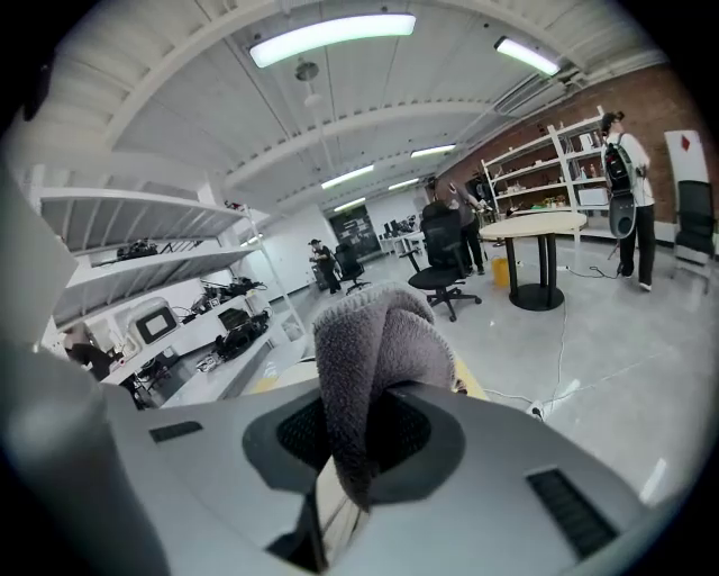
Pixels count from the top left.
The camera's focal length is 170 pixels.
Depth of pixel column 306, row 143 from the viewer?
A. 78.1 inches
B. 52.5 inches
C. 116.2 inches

A.

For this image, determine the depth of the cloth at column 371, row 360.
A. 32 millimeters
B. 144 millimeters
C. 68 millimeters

C.

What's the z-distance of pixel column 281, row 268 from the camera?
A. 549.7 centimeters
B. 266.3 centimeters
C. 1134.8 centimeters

A.

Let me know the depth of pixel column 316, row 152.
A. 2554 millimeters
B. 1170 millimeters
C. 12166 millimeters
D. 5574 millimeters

A.

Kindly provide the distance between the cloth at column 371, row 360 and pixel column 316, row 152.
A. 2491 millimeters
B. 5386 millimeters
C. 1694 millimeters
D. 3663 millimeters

D.

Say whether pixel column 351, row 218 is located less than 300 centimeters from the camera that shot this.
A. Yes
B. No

B.

